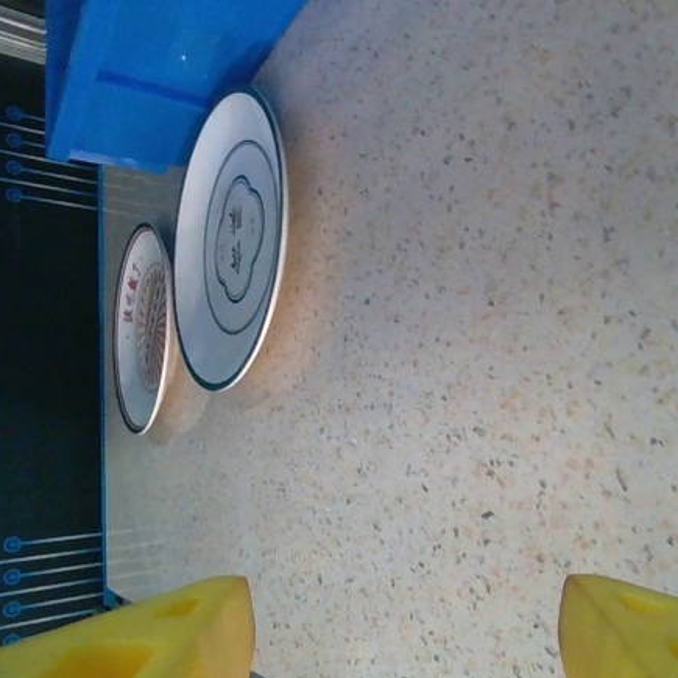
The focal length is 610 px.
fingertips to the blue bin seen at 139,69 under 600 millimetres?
yes

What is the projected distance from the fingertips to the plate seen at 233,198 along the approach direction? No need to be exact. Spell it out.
three hundred twenty-seven millimetres

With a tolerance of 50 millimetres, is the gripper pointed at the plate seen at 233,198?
no

